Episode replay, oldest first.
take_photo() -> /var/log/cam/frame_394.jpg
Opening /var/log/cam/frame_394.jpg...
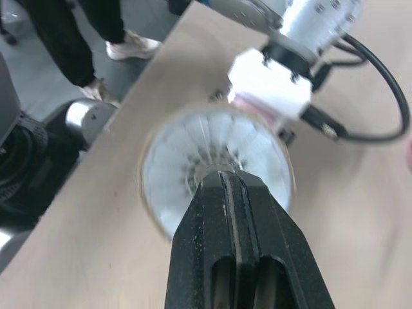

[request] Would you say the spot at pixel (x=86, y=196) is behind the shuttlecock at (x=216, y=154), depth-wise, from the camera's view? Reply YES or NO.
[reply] YES
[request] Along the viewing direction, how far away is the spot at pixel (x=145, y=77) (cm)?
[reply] 30.3 centimetres
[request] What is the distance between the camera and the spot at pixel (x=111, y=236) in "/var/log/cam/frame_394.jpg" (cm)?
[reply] 23.7 centimetres
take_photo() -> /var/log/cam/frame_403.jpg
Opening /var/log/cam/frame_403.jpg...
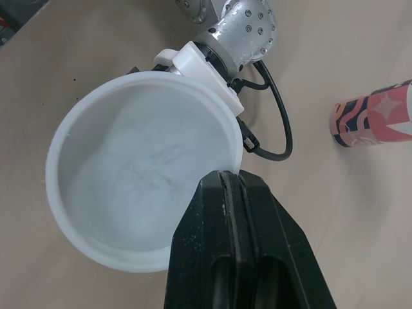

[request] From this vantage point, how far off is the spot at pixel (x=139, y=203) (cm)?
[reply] 11.0 centimetres
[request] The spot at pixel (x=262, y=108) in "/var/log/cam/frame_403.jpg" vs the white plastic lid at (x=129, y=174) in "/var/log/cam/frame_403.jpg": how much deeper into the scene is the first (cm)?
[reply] 17.1 centimetres
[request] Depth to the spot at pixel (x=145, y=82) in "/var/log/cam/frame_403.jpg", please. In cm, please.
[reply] 9.1 centimetres
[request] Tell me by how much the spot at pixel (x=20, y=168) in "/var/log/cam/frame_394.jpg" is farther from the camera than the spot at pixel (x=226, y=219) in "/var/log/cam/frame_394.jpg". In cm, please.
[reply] 28.2 centimetres
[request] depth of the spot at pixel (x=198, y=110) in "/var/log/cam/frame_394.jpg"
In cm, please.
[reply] 12.0 centimetres
